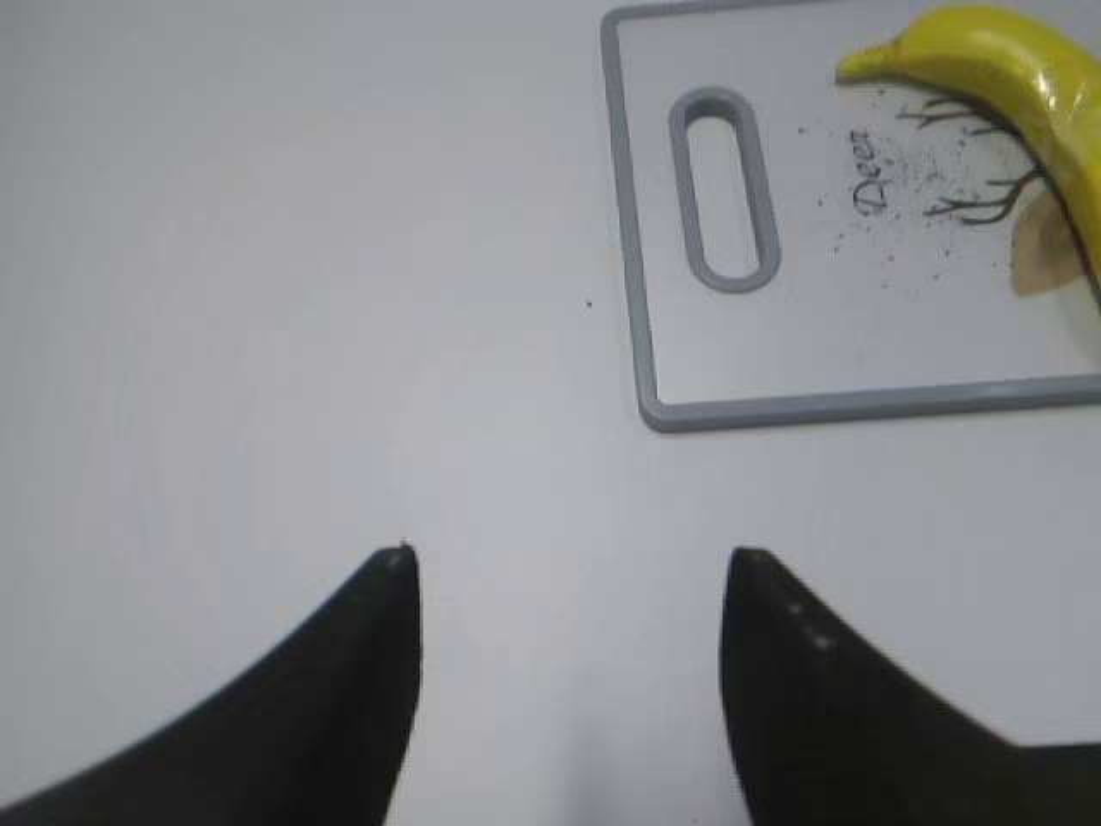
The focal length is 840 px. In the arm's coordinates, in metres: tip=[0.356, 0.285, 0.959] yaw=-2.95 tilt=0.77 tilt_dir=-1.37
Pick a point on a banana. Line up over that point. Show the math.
Banana: at (995, 55)
Spot straight below the gripper: (567, 699)
Offset right in the image ≈ 0.184 m
Offset up in the image ≈ 0.263 m
Image right, in the arm's axes = (cos(yaw), sin(yaw)) = (cos(-2.95), sin(-2.95)) = (-0.982, -0.190)
Image up, in the arm's axes = (-sin(yaw), cos(yaw)) = (0.190, -0.982)
Move = offset right · image right + offset up · image up = 0.184 · (-0.982, -0.190) + 0.263 · (0.190, -0.982) = (-0.131, -0.293) m
Goal = tip + move = (0.356, 0.285) + (-0.131, -0.293) = (0.225, -0.008) m
Distance to move = √((-0.131)² + (-0.293)²) = 0.321 m
Lined up already (within 0.02 m)? 0.321 ≥ 0.02, so no
